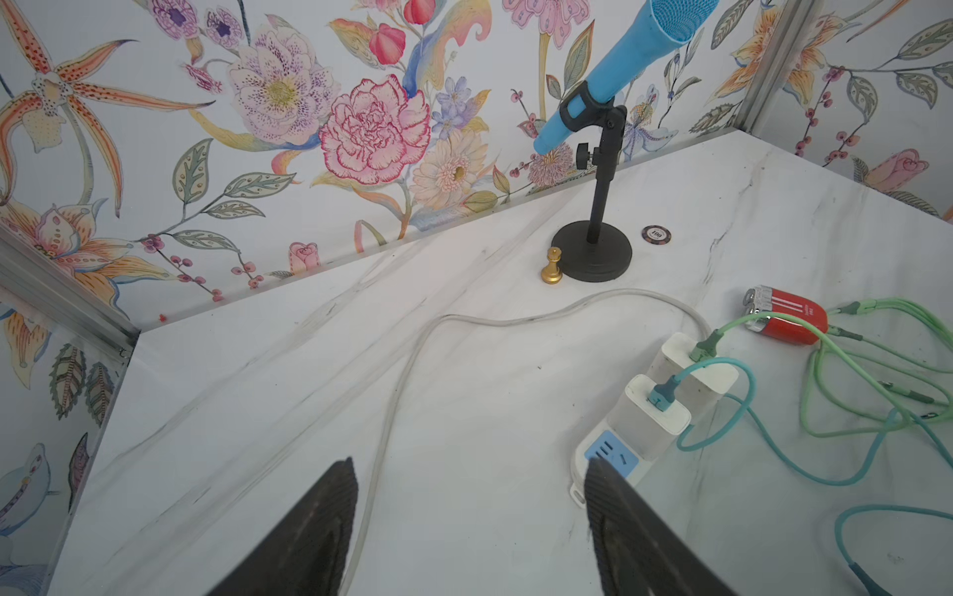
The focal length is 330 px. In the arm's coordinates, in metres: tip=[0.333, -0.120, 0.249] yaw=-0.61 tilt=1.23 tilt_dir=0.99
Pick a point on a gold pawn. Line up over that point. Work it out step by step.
Gold pawn: pixel (551, 274)
Going straight down, the gripper lands at: (499, 578)
Offset right in the image: about 0.089 m
Offset up in the image: about 0.299 m
Image right, in the arm's axes = (cos(yaw), sin(yaw)) = (cos(-0.61), sin(-0.61)) = (0.820, -0.573)
Image up, in the arm's axes = (-sin(yaw), cos(yaw)) = (0.573, 0.820)
Move = offset right * image right + offset up * image up = 0.089 * (0.820, -0.573) + 0.299 * (0.573, 0.820) = (0.244, 0.194) m
Goal = tip + move = (0.333, -0.120) + (0.244, 0.194) = (0.577, 0.074) m
Distance to move = sqrt(0.244^2 + 0.194^2) = 0.312 m
Lined up to begin with (within 0.02 m)? 0.312 >= 0.02, so no
